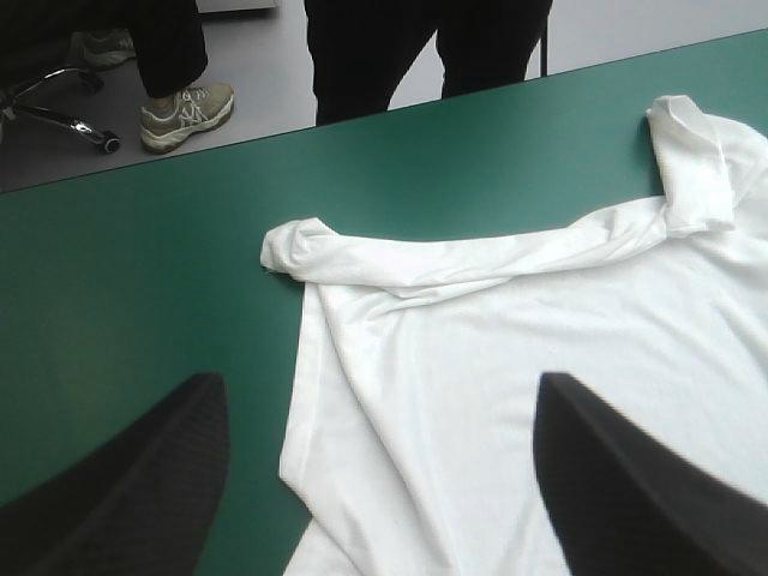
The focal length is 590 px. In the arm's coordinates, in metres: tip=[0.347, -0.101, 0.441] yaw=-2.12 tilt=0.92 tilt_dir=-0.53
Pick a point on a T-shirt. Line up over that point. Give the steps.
T-shirt: pixel (517, 348)
Spot straight below the gripper: (403, 569)
Gap right in the image ≈ 0.105 m
Gap up in the image ≈ 0.162 m
Image right, in the arm's axes = (cos(yaw), sin(yaw)) = (cos(-2.12), sin(-2.12)) = (-0.522, -0.853)
Image up, in the arm's axes = (-sin(yaw), cos(yaw)) = (0.853, -0.522)
Move = gap right · image right + gap up · image up = 0.105 · (-0.522, -0.853) + 0.162 · (0.853, -0.522) = (0.083, -0.174) m
Goal = tip + move = (0.347, -0.101) + (0.083, -0.174) = (0.430, -0.275) m
Distance to move = √(0.083² + (-0.174)²) = 0.193 m
Already lined up (within 0.02 m)? 0.193 ≥ 0.02, so no
